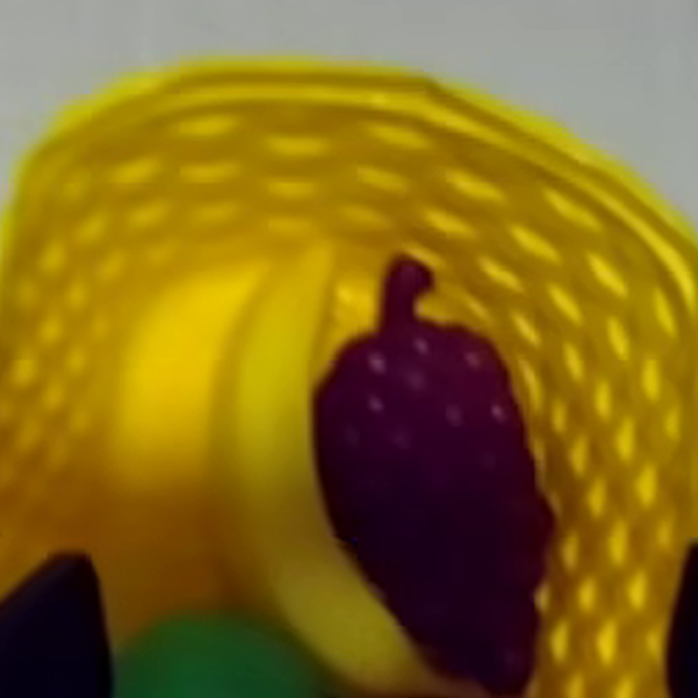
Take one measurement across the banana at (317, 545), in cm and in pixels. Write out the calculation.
True span ≈ 11.9 cm
Edges: (254, 296), (355, 693)
Span in pixels = √((355 − 254)² + (693 − 296)²) = 410 px
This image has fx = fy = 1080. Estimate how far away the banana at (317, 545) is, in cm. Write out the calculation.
Distance from the camera = focal length × true span ÷ span in pixels = 1080 × 11.9 ÷ 410 = 31.3 cm
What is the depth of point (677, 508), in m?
0.27
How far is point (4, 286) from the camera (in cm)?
21.9
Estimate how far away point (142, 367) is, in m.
0.32
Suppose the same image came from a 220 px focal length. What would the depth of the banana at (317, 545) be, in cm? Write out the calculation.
Distance from the camera = focal length × true span ÷ span in pixels = 220 × 11.9 ÷ 410 = 6.4 cm
